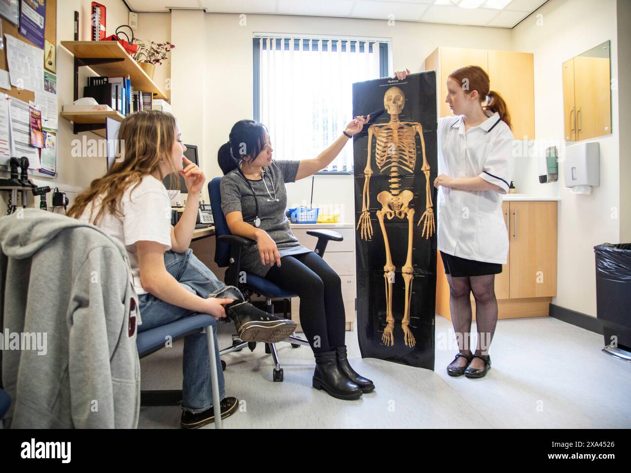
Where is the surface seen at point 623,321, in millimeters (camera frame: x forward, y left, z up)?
(2289, -1902, -527)

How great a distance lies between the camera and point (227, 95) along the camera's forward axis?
3425 millimetres

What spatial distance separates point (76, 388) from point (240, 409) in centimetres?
96

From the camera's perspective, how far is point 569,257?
9.94 ft

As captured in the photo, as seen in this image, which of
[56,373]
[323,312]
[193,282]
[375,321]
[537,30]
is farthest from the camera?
[537,30]

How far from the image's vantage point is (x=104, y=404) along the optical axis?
82cm

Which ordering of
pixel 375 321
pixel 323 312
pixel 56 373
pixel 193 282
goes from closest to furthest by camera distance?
pixel 56 373 < pixel 193 282 < pixel 323 312 < pixel 375 321

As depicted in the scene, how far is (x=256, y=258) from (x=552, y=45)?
126 inches

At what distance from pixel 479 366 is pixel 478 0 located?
306 centimetres

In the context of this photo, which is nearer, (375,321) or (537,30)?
(375,321)

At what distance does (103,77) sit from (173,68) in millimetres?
1039

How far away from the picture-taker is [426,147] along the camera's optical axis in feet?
6.66

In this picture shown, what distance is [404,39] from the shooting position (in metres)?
3.58

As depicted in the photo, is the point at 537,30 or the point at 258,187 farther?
the point at 537,30

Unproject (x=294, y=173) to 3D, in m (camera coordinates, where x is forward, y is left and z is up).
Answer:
(2.21, 0.12, 0.37)

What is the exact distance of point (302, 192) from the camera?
139 inches

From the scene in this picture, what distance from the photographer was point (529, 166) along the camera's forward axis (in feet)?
11.4

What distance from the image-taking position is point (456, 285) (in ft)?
6.88

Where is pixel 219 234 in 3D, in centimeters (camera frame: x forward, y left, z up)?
(197, 51, 1)

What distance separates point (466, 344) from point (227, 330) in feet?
5.87

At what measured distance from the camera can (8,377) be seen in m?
0.88

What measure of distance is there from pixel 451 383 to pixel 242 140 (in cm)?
167

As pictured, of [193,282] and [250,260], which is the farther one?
[250,260]
